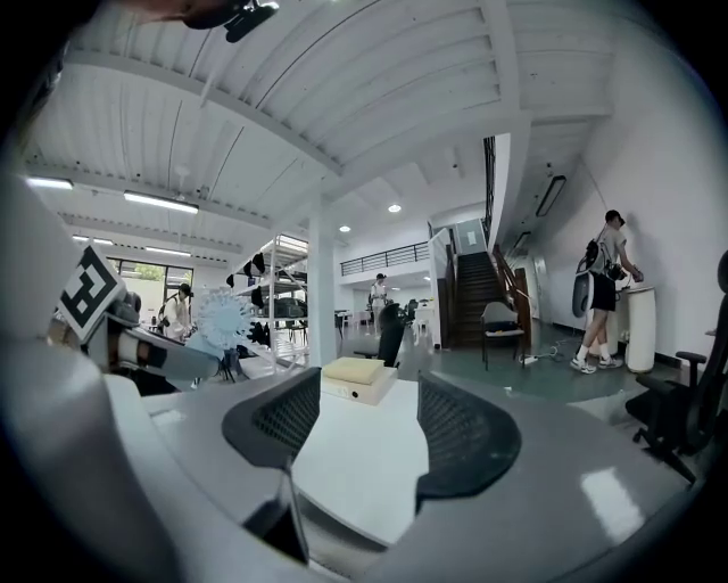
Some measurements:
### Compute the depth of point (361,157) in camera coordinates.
173 cm

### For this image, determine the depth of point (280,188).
216 cm

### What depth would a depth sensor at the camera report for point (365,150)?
168 cm

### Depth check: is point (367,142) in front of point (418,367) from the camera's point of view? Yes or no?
yes

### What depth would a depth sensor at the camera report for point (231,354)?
185 cm

